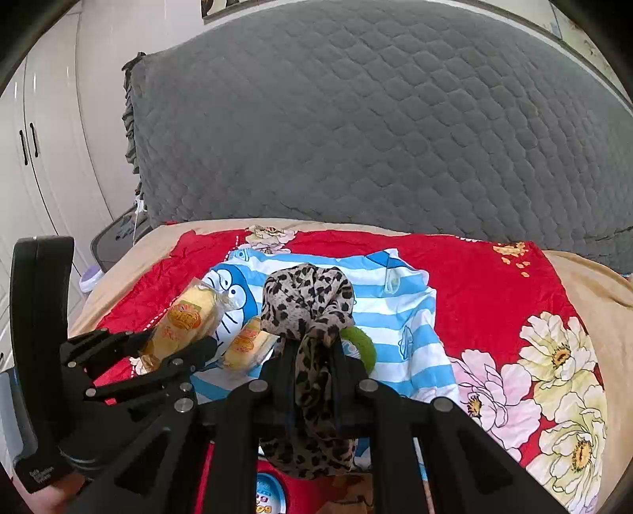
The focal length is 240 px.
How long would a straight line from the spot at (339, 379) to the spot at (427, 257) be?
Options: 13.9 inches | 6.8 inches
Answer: 13.9 inches
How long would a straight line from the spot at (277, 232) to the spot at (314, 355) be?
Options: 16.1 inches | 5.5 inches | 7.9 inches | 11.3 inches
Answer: 16.1 inches
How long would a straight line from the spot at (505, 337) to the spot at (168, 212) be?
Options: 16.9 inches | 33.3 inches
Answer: 33.3 inches
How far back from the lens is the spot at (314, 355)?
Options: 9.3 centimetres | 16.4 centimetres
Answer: 9.3 centimetres
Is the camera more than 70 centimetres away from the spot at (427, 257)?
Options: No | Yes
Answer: No
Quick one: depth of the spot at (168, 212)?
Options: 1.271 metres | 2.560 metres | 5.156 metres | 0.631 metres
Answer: 0.631 metres
